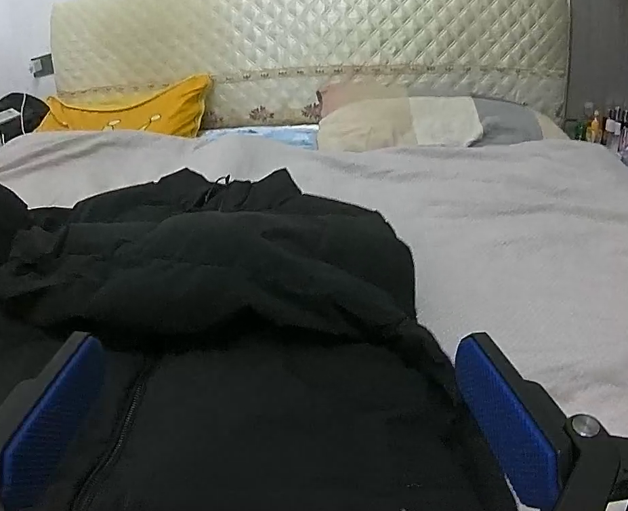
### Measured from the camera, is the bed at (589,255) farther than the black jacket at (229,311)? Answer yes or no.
Yes.

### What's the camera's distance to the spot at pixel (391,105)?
Approx. 95.6 centimeters.

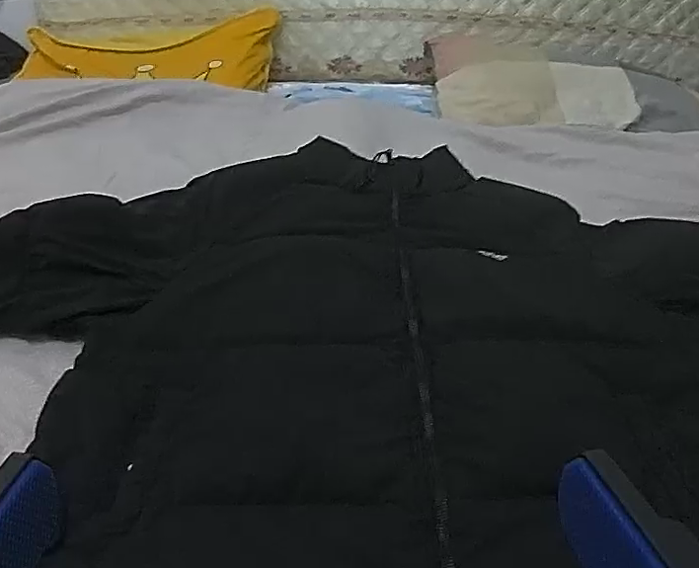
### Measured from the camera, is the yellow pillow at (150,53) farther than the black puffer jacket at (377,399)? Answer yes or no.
Yes.

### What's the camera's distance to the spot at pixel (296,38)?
Approx. 129.5 centimeters.

